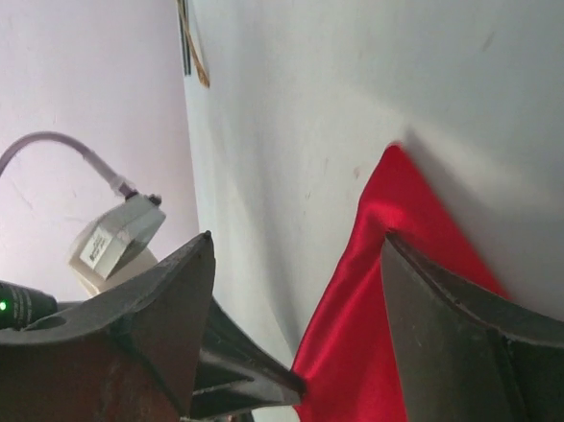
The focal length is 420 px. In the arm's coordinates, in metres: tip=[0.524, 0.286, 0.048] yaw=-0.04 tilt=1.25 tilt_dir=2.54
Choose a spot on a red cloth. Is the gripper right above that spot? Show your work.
Red cloth: pixel (371, 279)
Where the gripper would land: (364, 226)
Error right in the picture ≈ 0.003 m
Error up in the picture ≈ -0.023 m
Picture right, in the arm's axes = (cos(yaw), sin(yaw)) = (cos(-0.04), sin(-0.04)) = (0.999, -0.040)
Picture up, in the arm's axes = (-sin(yaw), cos(yaw)) = (0.040, 0.999)
Move = error right × picture right + error up × picture up = 0.003 × (0.999, -0.040) + (-0.023) × (0.040, 0.999) = (0.002, -0.023) m
Goal = tip + move = (0.524, 0.286) + (0.002, -0.023) = (0.526, 0.263) m
Distance to move = √(0.002² + (-0.023)²) = 0.023 m
Lined up (within 0.02 m)? 0.023 ≥ 0.02, so no
